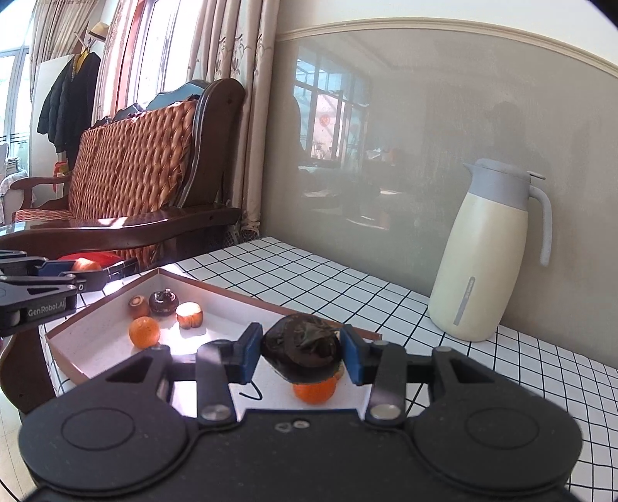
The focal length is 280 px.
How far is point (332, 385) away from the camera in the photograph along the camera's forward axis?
262 millimetres

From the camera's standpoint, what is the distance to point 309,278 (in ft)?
1.791

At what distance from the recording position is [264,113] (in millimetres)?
661

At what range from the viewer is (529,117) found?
0.344 m

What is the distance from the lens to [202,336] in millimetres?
342

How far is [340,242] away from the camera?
2.143 feet

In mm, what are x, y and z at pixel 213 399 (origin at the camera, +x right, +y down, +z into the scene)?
(-21, 33, 61)

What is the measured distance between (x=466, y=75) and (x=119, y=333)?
2.329 feet

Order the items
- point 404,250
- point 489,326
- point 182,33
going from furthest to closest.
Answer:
point 182,33 → point 404,250 → point 489,326

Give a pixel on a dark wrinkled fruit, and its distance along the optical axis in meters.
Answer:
(302, 350), 0.125 meters

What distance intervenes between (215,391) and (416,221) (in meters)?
0.545

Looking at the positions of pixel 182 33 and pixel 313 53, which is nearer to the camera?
pixel 313 53

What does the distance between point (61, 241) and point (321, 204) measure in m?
0.557

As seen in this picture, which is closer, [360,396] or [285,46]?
[360,396]

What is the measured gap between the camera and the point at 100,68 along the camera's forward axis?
4.345ft

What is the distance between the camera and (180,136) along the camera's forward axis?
636mm

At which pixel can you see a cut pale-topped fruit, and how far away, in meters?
(189, 315), 0.347 meters

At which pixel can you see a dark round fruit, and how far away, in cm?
(163, 301), 35.8 cm

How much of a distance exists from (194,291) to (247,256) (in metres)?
0.228

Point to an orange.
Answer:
(314, 390)

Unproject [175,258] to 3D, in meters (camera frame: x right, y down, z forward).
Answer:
(-0.301, -0.011, 0.638)
